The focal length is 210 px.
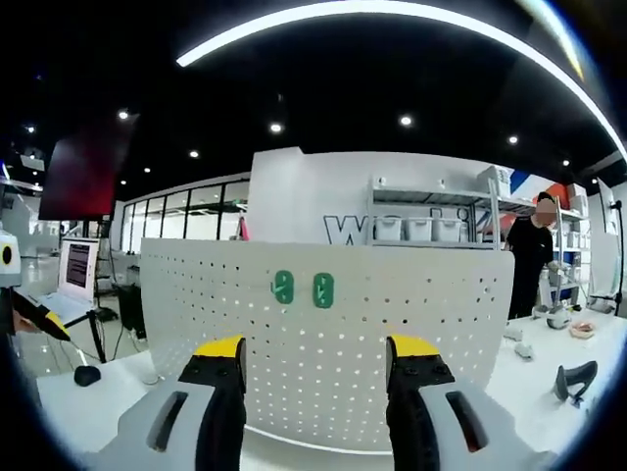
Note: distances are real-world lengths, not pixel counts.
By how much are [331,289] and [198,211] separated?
176.81 inches

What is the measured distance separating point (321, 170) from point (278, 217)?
2.883 feet

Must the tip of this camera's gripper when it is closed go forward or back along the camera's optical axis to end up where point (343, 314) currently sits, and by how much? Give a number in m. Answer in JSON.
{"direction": "forward", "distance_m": 0.116}

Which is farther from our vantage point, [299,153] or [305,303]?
[299,153]

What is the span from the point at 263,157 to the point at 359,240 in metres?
1.812

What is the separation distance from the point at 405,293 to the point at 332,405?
0.200 m

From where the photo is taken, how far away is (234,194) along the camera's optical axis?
12.026ft

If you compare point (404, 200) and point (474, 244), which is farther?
point (404, 200)

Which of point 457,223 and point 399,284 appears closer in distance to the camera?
point 399,284

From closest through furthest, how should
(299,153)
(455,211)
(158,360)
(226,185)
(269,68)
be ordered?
(158,360) < (269,68) < (455,211) < (299,153) < (226,185)

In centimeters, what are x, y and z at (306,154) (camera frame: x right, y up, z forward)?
(-15.8, 129.5, 285.9)

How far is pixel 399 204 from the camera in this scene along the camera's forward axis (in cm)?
252.1

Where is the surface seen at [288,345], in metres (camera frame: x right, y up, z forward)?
(-0.039, -0.142, 0.259)

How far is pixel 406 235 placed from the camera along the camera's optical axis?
80.38 inches

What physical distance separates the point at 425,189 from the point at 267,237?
2024 mm

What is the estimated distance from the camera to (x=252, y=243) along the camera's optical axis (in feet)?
0.913

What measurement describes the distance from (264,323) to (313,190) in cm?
260.0

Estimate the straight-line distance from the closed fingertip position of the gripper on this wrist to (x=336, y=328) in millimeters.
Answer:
129

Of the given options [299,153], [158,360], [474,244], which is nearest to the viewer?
[158,360]

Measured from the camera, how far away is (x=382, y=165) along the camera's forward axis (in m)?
2.585

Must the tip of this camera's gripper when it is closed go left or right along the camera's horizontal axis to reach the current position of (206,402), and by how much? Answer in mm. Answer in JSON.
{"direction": "left", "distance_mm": 48}

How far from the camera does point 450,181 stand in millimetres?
2370

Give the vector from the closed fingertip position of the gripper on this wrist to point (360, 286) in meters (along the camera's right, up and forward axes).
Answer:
(0.040, 0.003, 0.113)

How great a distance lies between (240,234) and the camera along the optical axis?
256.5cm

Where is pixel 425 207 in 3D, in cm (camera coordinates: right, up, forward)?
(143.9, 46.3, 244.9)

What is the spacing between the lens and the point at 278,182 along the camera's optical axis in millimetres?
2730

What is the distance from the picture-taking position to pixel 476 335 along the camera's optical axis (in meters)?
0.197
